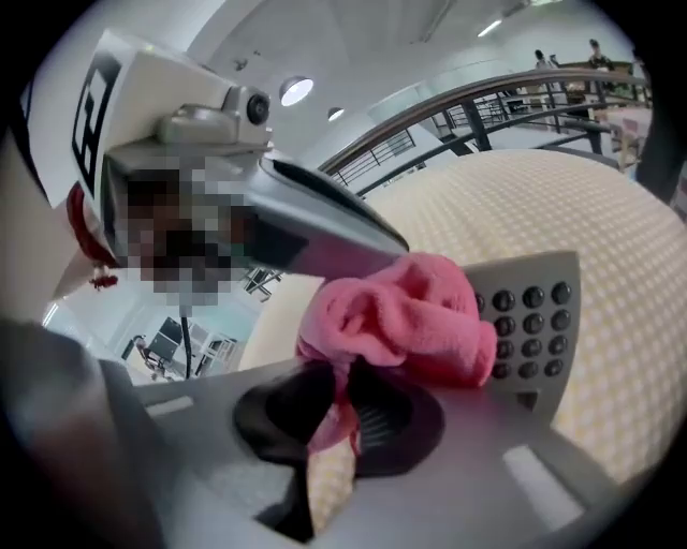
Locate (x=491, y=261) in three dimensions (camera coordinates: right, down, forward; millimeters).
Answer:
(191, -19, 170)

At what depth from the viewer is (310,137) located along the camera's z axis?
15.434ft

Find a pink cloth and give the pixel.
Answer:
(399, 321)

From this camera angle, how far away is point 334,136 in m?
4.874

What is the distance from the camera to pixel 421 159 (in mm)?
665

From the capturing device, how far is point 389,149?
5251 mm

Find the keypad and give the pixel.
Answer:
[531,312]

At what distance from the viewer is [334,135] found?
15.922 feet

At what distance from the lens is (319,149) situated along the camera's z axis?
5158mm

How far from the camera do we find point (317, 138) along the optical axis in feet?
15.997

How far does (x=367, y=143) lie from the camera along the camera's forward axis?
63.7 centimetres
